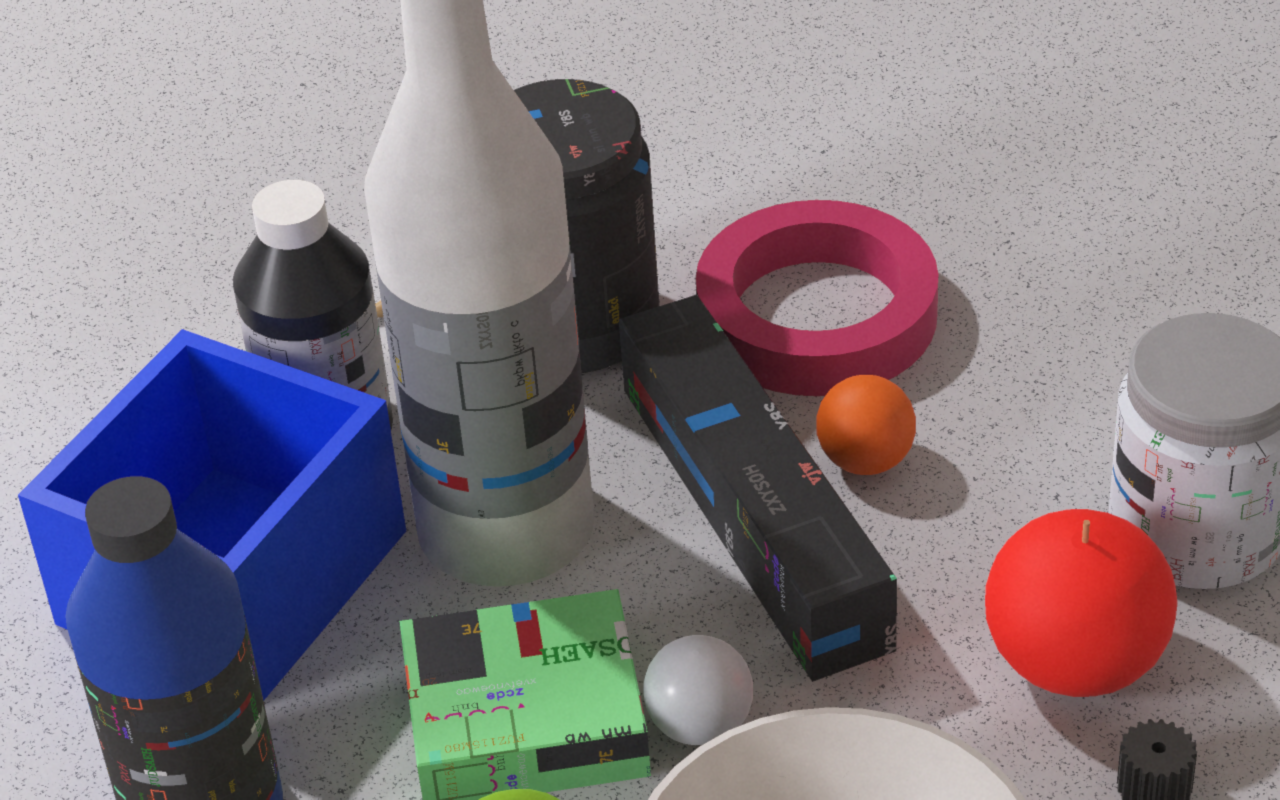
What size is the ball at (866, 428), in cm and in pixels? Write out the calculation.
Real size ≈ 4.2 cm
Edge pixels: (866, 375), (866, 474)
Size in pixels = 474 - 375 = 99 px
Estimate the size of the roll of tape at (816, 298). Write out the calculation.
Real size ≈ 10.6 cm
Edge pixels: (700, 298), (937, 298)
Size in pixels = 937 - 700 = 237 px
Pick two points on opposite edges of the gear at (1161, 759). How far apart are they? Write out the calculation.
Real size ≈ 2.8 cm
Edge pixels: (1119, 759), (1195, 759)
Size in pixels = 1195 - 1119 = 76 px
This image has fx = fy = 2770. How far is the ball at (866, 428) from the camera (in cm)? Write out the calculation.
Distance from the camera = focal length · real size / size in pixels = 2770 · 4.2 / 99 = 117.5 cm
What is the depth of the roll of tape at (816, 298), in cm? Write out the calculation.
Distance from the camera = focal length · real size / size in pixels = 2770 · 10.6 / 237 = 123.9 cm
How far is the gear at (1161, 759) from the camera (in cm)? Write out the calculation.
Distance from the camera = focal length · real size / size in pixels = 2770 · 2.8 / 76 = 102.1 cm
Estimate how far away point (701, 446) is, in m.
1.151
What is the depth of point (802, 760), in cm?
104.3
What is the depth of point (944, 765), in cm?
102.9
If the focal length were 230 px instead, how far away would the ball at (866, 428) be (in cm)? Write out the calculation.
Distance from the camera = focal length · real size / size in pixels = 230 · 4.2 / 99 = 9.8 cm
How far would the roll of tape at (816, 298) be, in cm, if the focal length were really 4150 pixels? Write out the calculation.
Distance from the camera = focal length · real size / size in pixels = 4150 · 10.6 / 237 = 185.6 cm
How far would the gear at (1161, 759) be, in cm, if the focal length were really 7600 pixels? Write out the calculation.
Distance from the camera = focal length · real size / size in pixels = 7600 · 2.8 / 76 = 280.0 cm
